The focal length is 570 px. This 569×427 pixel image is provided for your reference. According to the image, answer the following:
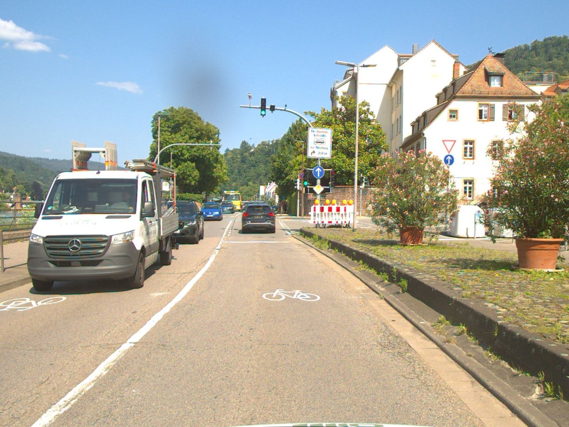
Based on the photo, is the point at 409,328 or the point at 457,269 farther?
the point at 457,269

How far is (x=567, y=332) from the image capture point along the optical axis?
16.4 ft

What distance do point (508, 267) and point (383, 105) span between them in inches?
2353

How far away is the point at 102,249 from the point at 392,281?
17.4 ft

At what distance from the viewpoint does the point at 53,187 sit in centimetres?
1172

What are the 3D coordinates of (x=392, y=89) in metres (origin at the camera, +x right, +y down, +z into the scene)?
(12.79, -13.91, 67.25)

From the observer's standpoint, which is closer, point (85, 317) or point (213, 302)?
point (85, 317)

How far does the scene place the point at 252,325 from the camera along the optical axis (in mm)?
7288

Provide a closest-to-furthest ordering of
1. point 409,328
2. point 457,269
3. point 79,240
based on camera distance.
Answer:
point 409,328 → point 457,269 → point 79,240

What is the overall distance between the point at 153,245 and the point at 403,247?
6.45 metres

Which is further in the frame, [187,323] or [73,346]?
[187,323]

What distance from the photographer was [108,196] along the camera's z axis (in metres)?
12.6

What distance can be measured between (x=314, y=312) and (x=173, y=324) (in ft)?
6.66

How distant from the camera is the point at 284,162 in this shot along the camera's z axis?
2690 inches

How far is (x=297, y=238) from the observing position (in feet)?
85.5

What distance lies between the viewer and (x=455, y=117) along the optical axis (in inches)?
1893

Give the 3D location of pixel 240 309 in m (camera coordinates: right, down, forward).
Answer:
(-0.65, 1.36, 8.59)

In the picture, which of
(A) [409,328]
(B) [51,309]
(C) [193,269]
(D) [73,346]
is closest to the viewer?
(D) [73,346]

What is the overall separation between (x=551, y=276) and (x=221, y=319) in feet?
16.5

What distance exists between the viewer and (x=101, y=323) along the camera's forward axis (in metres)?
7.69

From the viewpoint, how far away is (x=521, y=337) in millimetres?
5194

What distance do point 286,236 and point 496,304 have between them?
2113cm

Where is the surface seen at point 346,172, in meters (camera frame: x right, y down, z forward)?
(5.54, -3.48, 50.87)
